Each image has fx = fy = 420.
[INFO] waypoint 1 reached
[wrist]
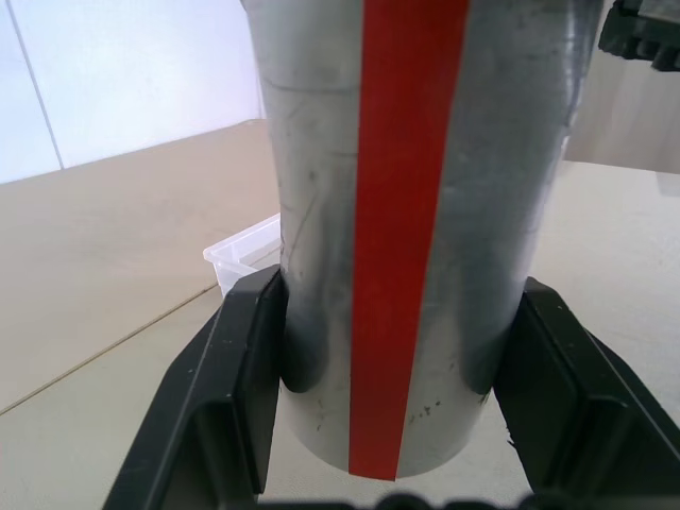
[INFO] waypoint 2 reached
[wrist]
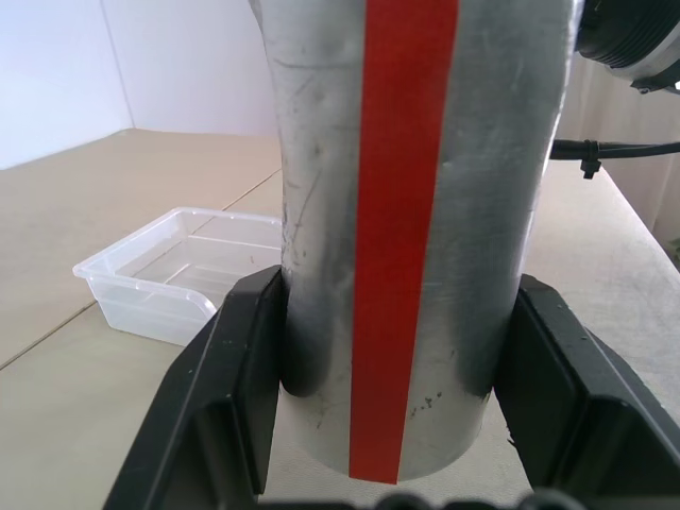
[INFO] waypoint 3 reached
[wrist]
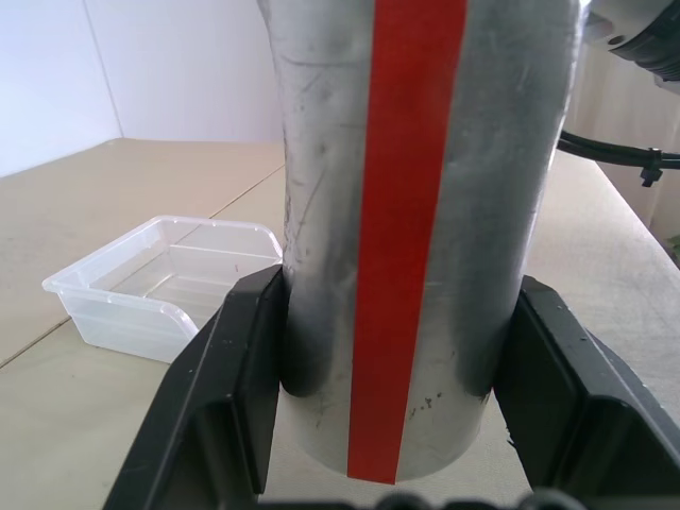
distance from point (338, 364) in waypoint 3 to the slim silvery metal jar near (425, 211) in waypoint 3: 1.3 in
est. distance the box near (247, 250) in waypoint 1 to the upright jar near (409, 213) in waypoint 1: 9.4 in
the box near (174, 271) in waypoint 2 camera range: 12.4 in
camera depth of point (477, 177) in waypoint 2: 2.4 in
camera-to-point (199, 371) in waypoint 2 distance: 2.5 in
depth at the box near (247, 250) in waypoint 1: 11.3 in
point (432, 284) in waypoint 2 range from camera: 2.6 in
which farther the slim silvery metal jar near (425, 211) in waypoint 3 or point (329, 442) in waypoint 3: point (329, 442) in waypoint 3
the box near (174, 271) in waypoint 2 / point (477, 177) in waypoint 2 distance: 11.6 in
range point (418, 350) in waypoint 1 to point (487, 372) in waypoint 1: 0.7 in
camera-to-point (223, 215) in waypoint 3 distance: 16.9 in
